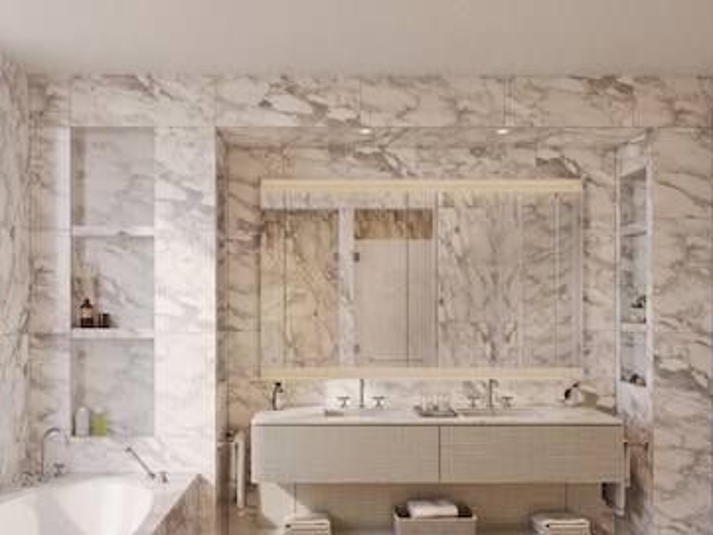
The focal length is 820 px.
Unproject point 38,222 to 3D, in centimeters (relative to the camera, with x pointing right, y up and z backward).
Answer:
(-162, 23, -416)

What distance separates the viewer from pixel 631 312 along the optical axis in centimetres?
454

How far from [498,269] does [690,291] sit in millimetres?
983

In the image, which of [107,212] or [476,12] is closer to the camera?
[476,12]

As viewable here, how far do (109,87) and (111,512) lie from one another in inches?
82.6

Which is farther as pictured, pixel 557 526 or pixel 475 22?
pixel 557 526

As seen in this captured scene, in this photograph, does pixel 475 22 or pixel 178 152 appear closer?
pixel 475 22

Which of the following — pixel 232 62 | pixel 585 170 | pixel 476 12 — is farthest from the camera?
pixel 585 170

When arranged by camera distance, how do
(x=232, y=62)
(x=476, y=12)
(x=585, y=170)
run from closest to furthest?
(x=476, y=12), (x=232, y=62), (x=585, y=170)

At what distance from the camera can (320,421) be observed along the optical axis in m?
4.13

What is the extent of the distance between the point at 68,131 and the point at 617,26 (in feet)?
8.68

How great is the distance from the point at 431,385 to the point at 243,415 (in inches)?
41.9

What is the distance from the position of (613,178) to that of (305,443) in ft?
7.47

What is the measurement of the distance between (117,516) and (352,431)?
1.20m

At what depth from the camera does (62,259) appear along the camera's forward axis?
13.6ft

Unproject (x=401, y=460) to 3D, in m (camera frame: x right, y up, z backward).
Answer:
(0.23, -0.97, -4.10)

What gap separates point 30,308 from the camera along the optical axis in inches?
163

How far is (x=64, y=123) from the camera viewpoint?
163 inches

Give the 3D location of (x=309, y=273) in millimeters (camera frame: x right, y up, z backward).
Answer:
(-265, -34, -4581)

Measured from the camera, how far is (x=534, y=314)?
462 centimetres

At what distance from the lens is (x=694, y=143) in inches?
168

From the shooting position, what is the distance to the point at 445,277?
4599 mm

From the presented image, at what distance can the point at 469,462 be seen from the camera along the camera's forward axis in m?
4.12
